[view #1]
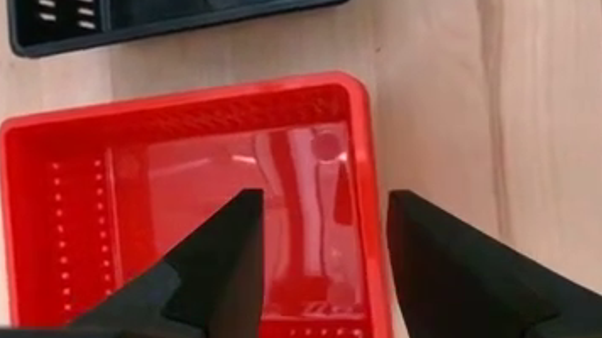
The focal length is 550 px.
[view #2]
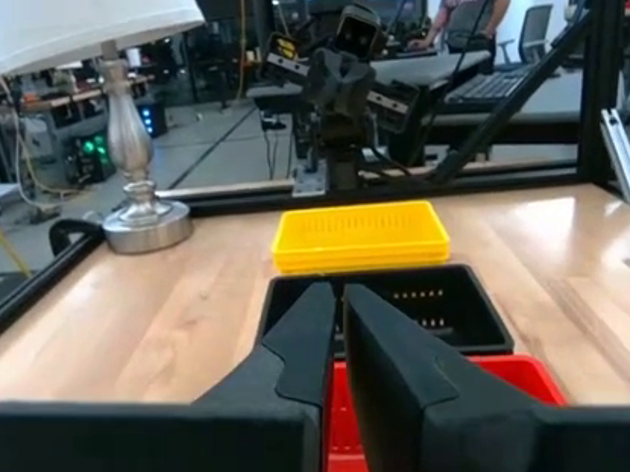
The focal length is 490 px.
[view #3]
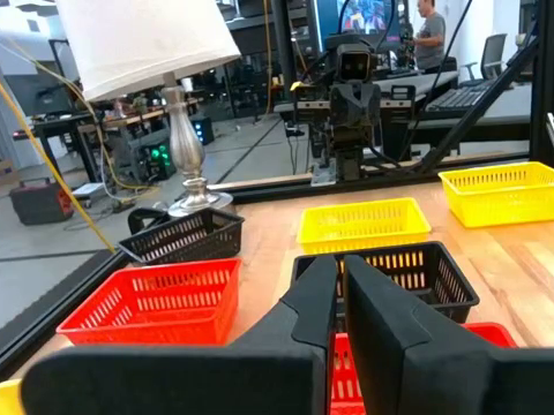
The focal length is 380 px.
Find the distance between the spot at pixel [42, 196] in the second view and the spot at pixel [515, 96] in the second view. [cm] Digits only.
452.3
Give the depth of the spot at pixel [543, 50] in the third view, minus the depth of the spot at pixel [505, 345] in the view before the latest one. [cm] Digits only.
32.8
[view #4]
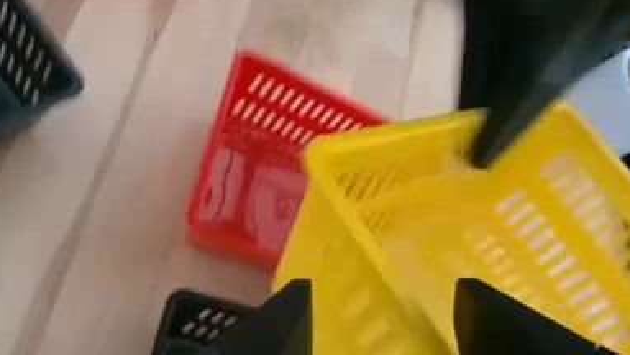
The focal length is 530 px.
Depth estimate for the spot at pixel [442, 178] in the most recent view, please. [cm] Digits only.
18.1
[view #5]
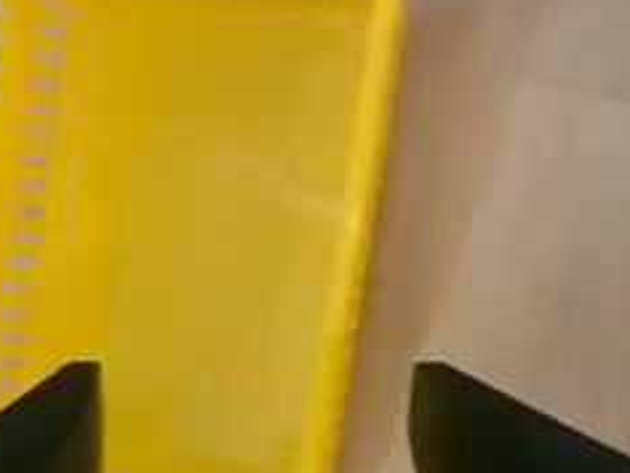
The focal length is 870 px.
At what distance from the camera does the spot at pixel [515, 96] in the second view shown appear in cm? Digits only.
70.6
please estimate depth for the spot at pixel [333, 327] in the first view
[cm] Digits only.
24.3
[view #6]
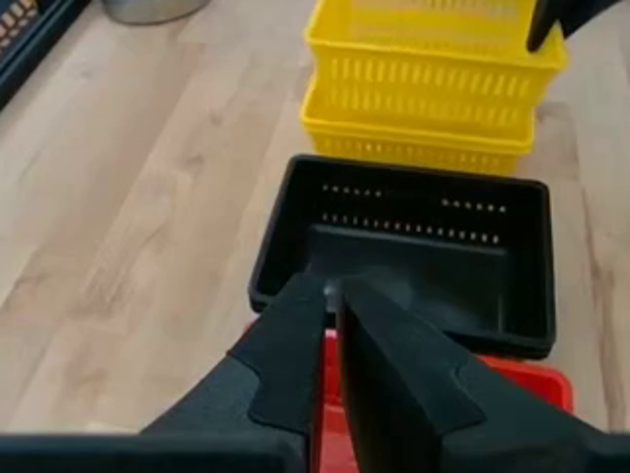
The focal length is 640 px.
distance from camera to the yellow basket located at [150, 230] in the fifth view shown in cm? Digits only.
22.8
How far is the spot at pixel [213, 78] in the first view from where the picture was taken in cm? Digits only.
26.9
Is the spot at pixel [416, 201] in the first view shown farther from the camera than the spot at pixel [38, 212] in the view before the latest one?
No
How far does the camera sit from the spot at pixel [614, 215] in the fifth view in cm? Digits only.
19.6
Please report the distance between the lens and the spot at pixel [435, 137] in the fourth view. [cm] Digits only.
15.9
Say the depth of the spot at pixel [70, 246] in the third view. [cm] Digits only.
323.6
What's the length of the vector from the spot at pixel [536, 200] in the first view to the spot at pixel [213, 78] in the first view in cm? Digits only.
15.7
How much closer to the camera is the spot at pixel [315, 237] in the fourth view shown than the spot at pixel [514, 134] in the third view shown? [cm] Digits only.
72.7
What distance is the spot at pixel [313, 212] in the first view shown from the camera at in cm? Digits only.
25.2
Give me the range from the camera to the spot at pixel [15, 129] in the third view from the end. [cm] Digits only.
26.9
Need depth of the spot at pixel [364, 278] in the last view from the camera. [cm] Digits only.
41.5
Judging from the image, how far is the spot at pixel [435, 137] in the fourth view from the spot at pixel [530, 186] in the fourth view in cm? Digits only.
7.2
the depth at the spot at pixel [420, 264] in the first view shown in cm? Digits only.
9.0
